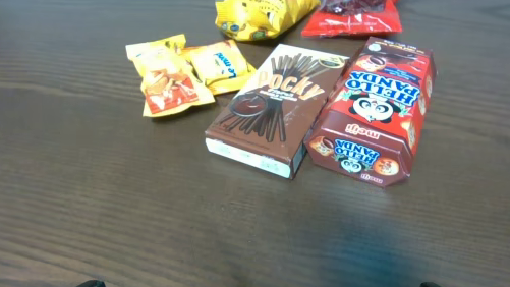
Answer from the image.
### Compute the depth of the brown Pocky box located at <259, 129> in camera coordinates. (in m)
0.265 m, roughly.

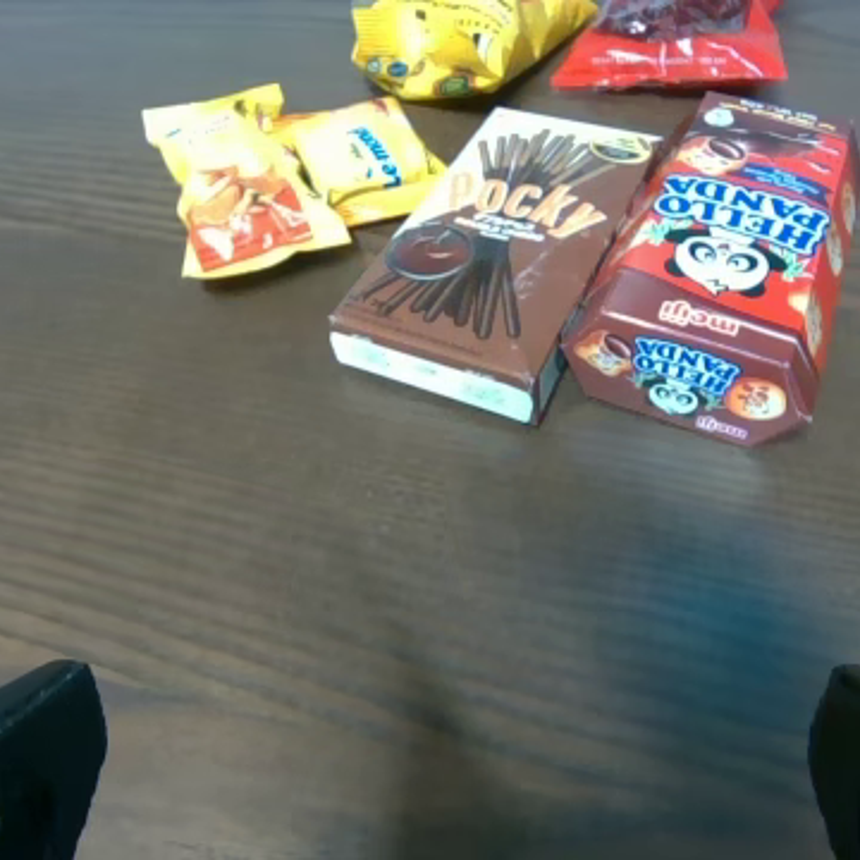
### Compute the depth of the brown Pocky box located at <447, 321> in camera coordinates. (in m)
0.262 m, roughly.

